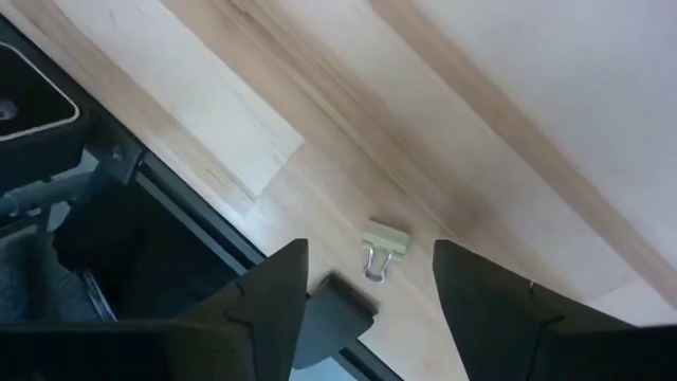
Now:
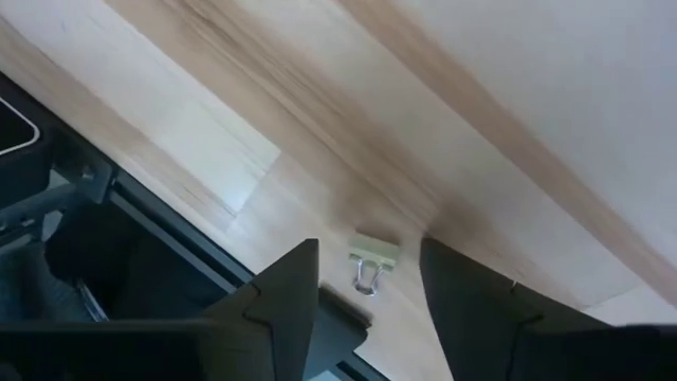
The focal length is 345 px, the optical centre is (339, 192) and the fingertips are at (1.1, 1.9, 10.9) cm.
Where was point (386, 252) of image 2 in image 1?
[397, 239]
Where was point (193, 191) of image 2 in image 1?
[216, 174]
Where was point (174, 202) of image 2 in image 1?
[197, 185]
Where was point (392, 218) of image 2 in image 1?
[404, 207]
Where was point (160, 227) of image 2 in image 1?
[181, 208]
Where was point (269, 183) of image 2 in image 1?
[290, 170]
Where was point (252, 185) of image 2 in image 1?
[273, 171]
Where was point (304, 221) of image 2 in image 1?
[319, 207]
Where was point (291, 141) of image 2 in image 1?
[314, 129]
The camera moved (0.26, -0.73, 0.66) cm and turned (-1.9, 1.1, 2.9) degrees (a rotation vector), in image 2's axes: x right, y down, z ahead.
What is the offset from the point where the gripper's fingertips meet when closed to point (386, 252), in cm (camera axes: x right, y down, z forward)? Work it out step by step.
In image 1: (397, 239)
Lens distortion: small
Without the rotation = (397, 239) rotated by (1.9, -1.1, -2.9) degrees = (392, 224)
Disparity in y = 224 − 252 = -28 px
Pixels from centre = 224 − 192 = 32 px
Depth = (focal length × move down − pixels from centre × move ahead) / disparity = (345 × (-0.73) − 32 × 0.66) / (-28) = (-251.85 − 21.12) / (-28) = -272.97 / (-28) = 9.7 cm
Right of the camera = (x − centre x) × depth / focal length = (386 − 339) × 9.7 / 345 = 1.3 cm
Down from the camera = (y − centre y) × depth / focal length = (252 − 192) × 9.7 / 345 = 1.7 cm
From the fingertips = (right, down, depth) − fingertips = (1.3, 1.7, 9.7) − (1.1, 1.9, 10.9) = (0.2, -0.2, -1.2) cm
Between the fingers? yes
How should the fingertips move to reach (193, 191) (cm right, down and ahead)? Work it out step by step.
In image 1: (216, 174)
Lens distortion: small
Without the rotation = (216, 174) rotated by (1.9, -1.1, -2.9) degrees = (207, 169)
Disparity in y = 169 − 191 = -22 px
Pixels from centre = 169 − 192 = -23 px
Depth = (focal length × move down − pixels from centre × move ahead) / disparity = (345 × (-0.73) − (-23) × 0.66) / (-22) = (-251.85 − (-15.18)) / (-22) = -236.67 / (-22) = 10.8 cm
Right of the camera = (x − centre x) × depth / focal length = (193 − 339) × 10.8 / 345 = -4.6 cm
Down from the camera = (y − centre y) × depth / focal length = (191 − 192) × 10.8 / 345 = 0.0 cm
From the fingertips = (right, down, depth) − fingertips = (-4.6, 0.0, 10.8) − (1.1, 1.9, 10.9) = (-5.7, -1.9, -0.1) cm
Between the fingers? no
